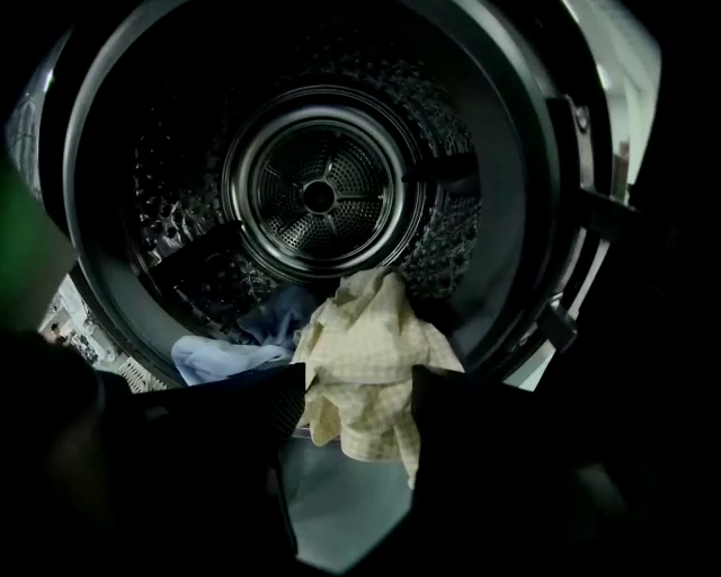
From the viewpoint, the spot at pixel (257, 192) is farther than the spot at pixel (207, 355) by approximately 26.5 cm.
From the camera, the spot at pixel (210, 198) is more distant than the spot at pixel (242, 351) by 15.1 cm.
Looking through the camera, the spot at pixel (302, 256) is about 55.3 cm away.
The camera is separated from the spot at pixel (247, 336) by 34.1 cm.
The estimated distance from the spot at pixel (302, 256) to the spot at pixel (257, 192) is 25.2 cm.
